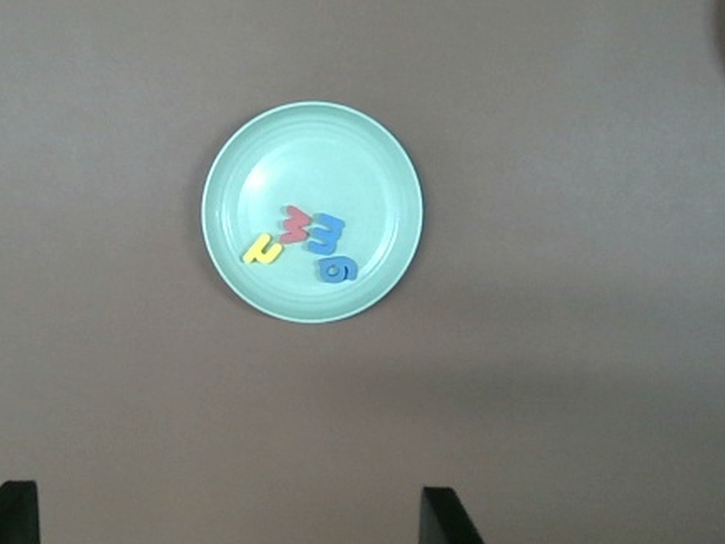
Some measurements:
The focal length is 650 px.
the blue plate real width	0.20 m
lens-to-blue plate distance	0.61 m
